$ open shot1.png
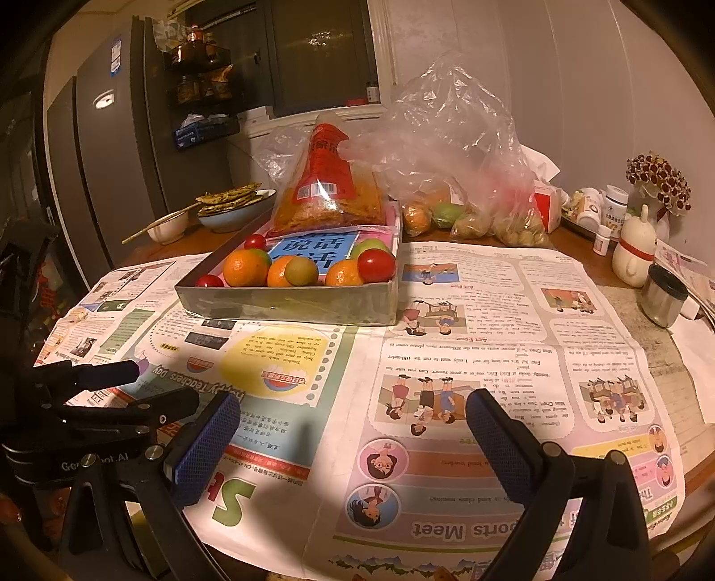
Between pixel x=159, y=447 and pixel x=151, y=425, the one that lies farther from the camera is pixel x=151, y=425.
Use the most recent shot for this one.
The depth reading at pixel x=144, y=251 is 20.7 inches.
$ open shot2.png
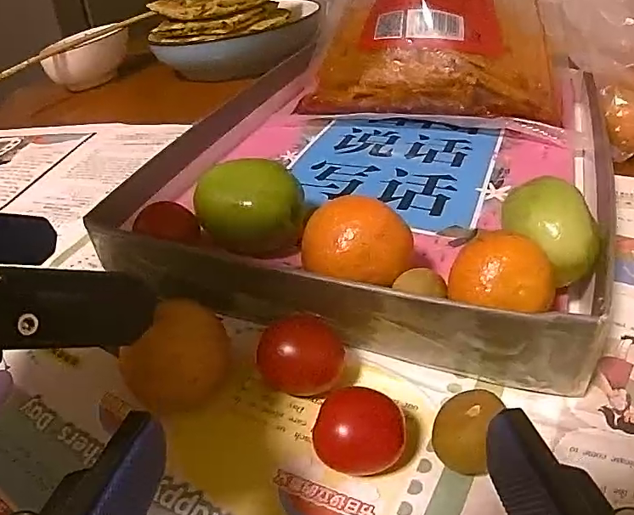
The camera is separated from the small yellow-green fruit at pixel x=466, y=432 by 5.6 inches.
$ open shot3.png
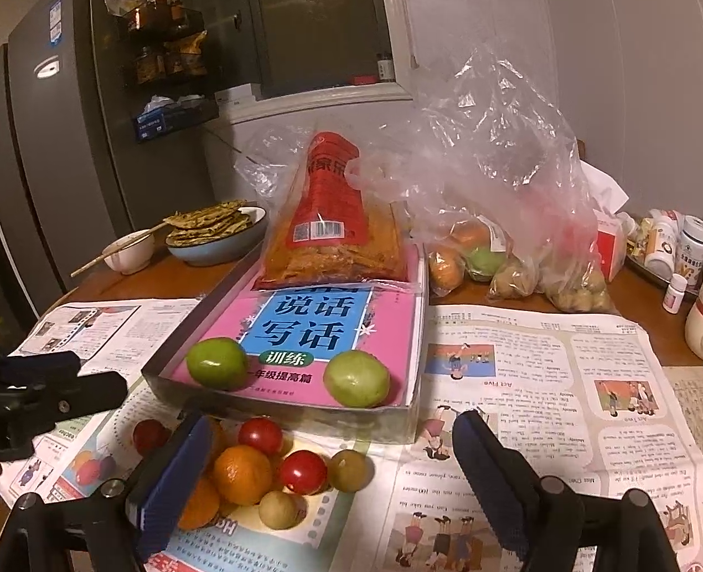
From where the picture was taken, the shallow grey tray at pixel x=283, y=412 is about 8.3 inches away.
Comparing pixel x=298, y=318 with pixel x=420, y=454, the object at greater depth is pixel x=298, y=318.
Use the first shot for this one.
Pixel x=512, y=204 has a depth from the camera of 11.6 inches.
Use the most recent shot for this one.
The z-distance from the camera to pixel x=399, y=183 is 14.4 inches.
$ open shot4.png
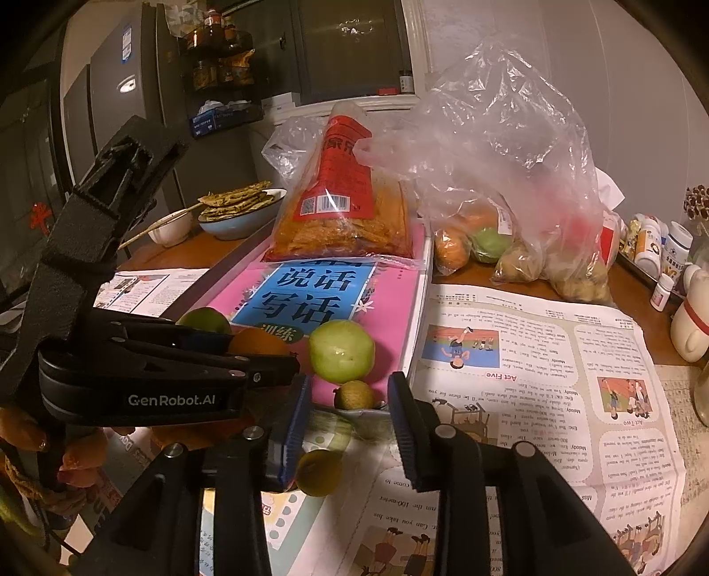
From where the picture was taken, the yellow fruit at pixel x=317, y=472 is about 4.6 inches away.
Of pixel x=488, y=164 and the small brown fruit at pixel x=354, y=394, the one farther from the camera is pixel x=488, y=164.
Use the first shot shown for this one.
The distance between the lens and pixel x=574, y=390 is 5.7 inches.
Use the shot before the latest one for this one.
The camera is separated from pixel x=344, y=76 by 48.2 inches.
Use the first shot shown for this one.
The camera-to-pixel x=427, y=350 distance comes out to 7.8 inches.
